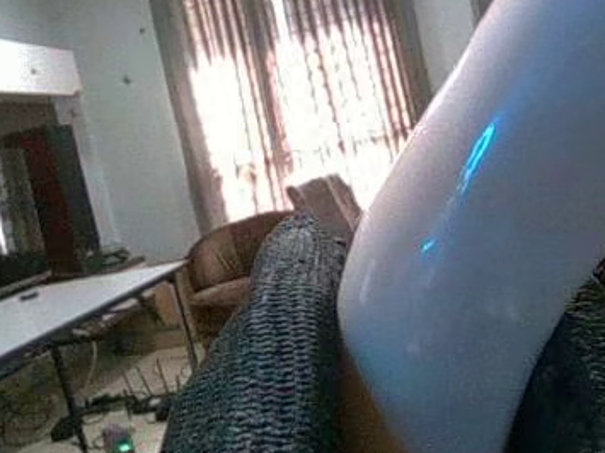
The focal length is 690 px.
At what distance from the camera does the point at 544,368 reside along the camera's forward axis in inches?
2.61

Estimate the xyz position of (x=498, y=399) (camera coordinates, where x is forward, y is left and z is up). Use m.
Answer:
(0.066, -0.019, -0.017)

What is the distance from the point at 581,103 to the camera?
0.062 metres

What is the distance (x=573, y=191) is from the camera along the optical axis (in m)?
0.063

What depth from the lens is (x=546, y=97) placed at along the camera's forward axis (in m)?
0.062

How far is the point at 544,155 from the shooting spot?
2.47 inches

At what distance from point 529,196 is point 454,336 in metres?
0.015

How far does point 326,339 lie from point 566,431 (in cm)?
2.5

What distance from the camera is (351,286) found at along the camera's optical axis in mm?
75

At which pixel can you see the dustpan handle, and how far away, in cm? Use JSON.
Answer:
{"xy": [568, 121], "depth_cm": 6.2}

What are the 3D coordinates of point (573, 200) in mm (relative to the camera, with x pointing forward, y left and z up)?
(63, -25, 2)

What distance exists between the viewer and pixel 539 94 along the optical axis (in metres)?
0.062

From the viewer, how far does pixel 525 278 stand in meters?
0.064
